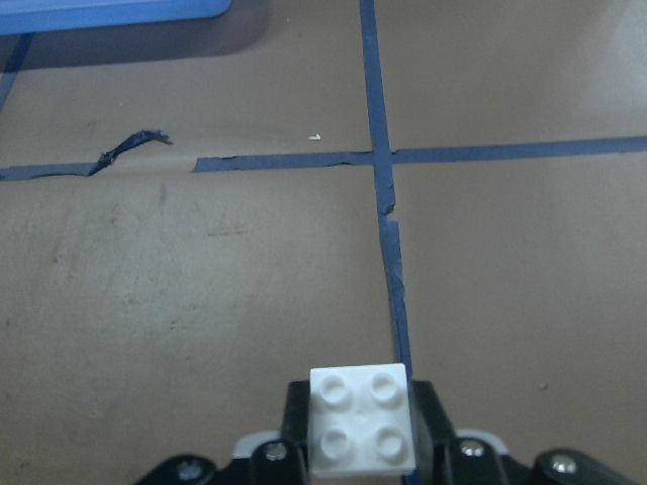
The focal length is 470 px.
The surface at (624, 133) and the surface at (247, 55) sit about 0.232 m from each other.
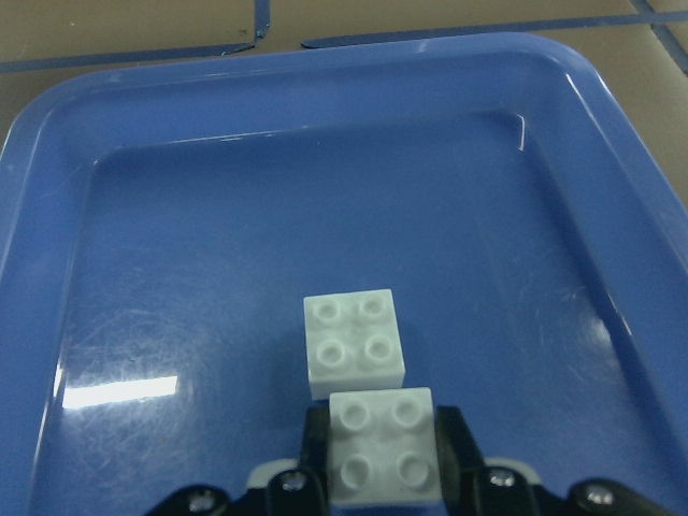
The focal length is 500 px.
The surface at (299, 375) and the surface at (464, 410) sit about 0.061 m from each other.
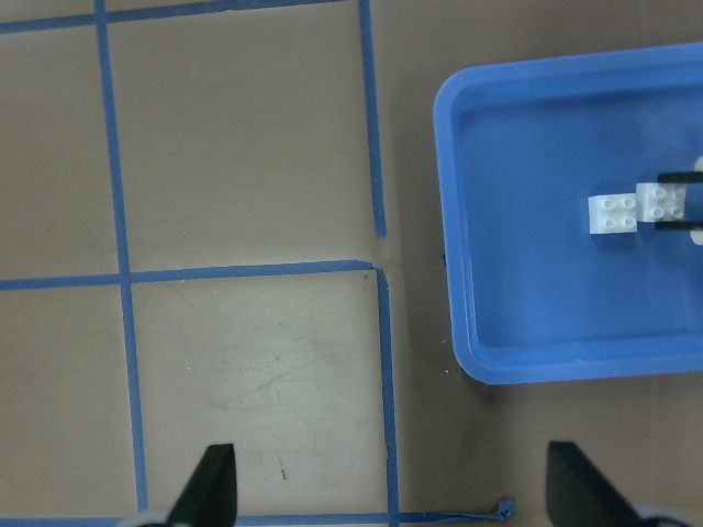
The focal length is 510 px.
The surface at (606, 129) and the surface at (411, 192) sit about 0.178 m from each other.
